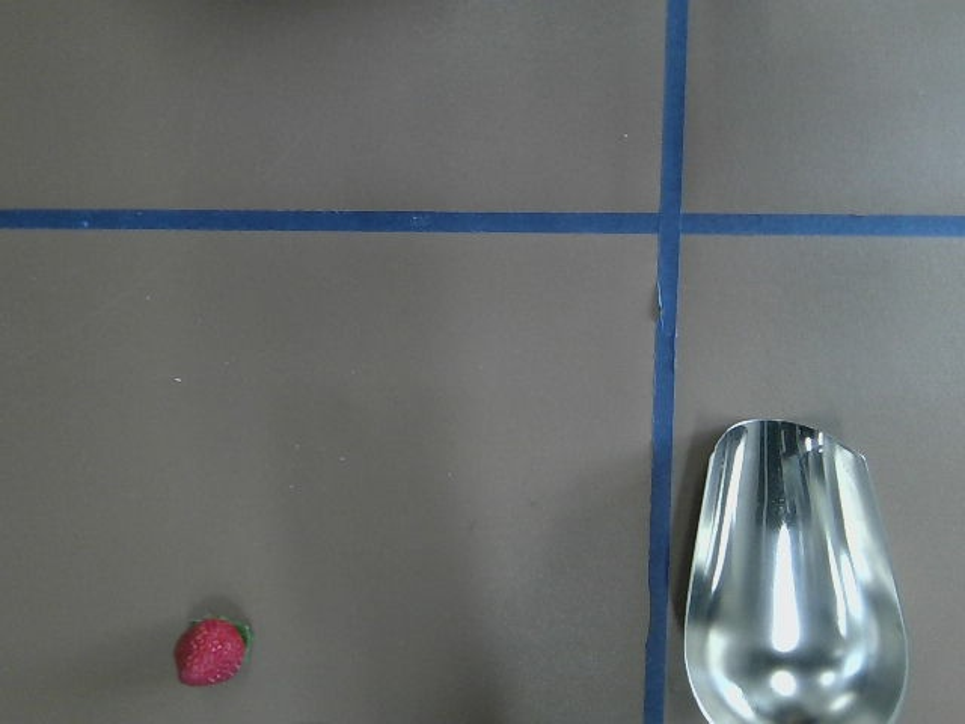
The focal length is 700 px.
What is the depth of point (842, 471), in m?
0.328
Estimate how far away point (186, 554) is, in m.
0.352
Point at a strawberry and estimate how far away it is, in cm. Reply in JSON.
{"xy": [213, 647], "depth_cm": 33.1}
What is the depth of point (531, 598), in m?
0.346
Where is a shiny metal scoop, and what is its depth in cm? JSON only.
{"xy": [795, 640], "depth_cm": 32.4}
